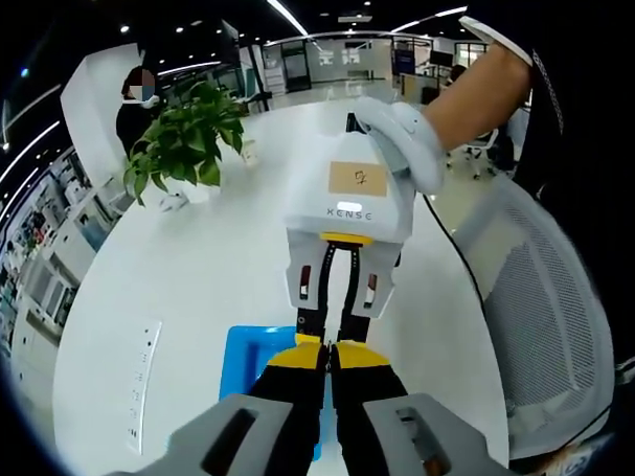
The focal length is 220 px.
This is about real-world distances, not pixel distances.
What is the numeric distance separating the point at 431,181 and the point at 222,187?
0.679 meters

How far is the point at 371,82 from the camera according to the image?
4.843 m

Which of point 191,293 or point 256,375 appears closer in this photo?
point 256,375

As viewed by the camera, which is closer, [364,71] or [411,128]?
[411,128]

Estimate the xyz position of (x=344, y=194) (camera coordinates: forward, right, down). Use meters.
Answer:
(0.095, 0.012, -0.019)

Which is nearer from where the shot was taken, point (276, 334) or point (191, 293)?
point (276, 334)

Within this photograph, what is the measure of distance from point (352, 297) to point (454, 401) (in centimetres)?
22.2

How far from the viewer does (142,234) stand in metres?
0.565

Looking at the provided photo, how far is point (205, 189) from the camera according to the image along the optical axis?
0.591 meters

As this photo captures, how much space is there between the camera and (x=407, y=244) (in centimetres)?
38.3

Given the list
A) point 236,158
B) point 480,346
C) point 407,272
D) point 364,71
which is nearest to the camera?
point 480,346

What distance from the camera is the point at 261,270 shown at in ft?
1.292

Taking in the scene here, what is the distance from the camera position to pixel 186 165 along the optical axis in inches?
17.57

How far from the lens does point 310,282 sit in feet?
0.541

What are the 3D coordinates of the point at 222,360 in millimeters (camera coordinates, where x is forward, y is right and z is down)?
(276, -147, 184)

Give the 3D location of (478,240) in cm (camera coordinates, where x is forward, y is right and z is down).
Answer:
(32.8, 29.5, 0.2)

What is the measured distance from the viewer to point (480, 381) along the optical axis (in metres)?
0.189

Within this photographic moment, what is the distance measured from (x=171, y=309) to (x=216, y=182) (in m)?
0.330

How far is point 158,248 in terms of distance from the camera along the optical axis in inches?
19.53

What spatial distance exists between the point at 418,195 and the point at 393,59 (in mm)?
5843

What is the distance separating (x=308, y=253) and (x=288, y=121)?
117.1cm

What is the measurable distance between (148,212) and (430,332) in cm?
93.8

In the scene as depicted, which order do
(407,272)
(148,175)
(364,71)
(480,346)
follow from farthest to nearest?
(364,71) → (148,175) → (407,272) → (480,346)
